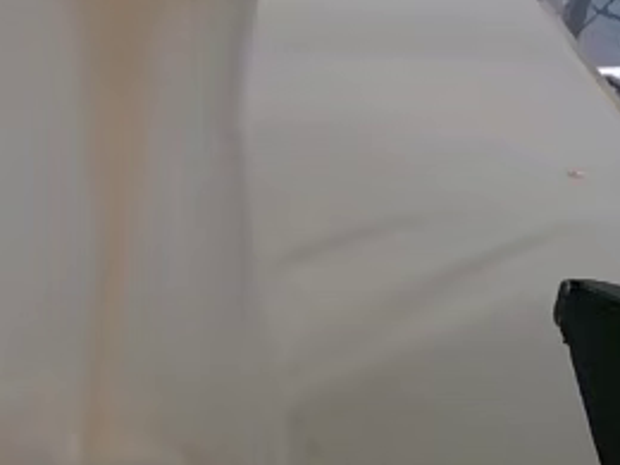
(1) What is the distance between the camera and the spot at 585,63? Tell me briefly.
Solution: Seen from the camera, the spot at 585,63 lies at a depth of 57.0 cm.
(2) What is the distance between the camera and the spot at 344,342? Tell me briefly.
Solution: Seen from the camera, the spot at 344,342 lies at a depth of 27.2 cm.
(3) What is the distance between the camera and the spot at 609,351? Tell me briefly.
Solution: Seen from the camera, the spot at 609,351 lies at a depth of 9.9 cm.
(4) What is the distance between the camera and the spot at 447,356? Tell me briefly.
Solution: Seen from the camera, the spot at 447,356 lies at a depth of 27.5 cm.
